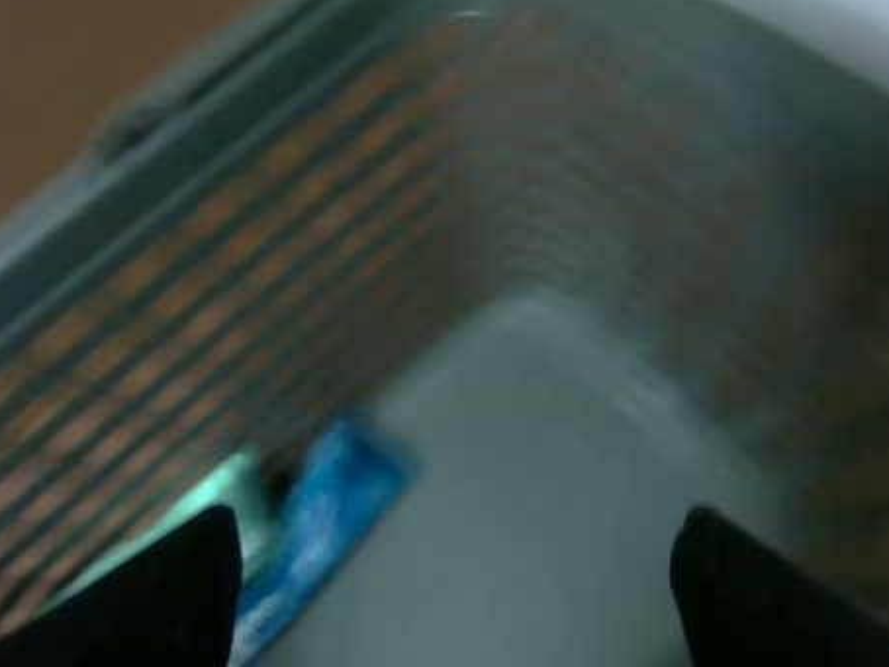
### Is the blue packet near column 322, row 533 leftwards compared to the claw? (yes/no)
yes

### Robot, how far forward along the gripper's pointing direction is the blue packet near column 322, row 533 from your fingertips? Report lengths in inches. Roughly is fine.
8 in

